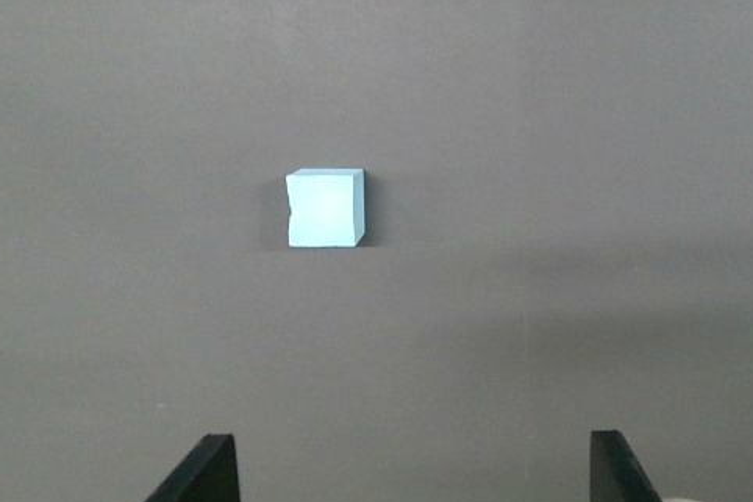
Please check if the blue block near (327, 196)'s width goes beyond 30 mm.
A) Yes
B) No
A

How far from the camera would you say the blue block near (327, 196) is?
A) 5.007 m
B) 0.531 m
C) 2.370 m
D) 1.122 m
B

